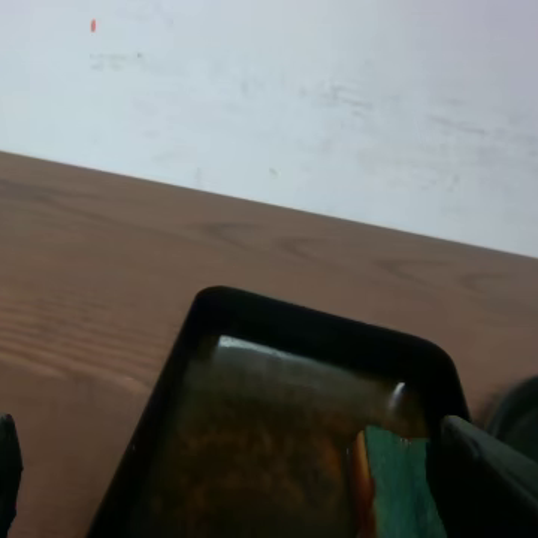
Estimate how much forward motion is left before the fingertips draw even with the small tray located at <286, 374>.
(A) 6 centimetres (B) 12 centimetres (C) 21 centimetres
C
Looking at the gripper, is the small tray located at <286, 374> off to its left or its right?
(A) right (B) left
A
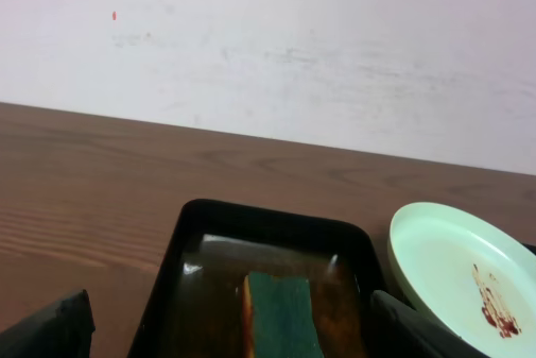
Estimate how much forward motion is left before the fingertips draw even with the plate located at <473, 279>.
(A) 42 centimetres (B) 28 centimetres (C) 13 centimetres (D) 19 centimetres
D
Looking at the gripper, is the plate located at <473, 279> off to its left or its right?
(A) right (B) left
A
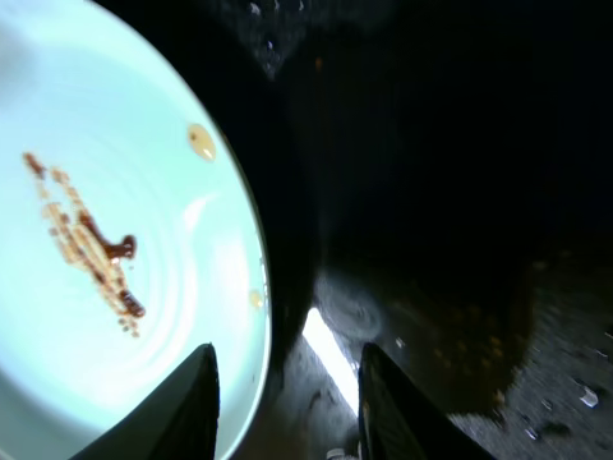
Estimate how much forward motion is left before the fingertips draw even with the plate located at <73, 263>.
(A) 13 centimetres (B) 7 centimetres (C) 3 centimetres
B
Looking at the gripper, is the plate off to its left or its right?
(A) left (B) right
A
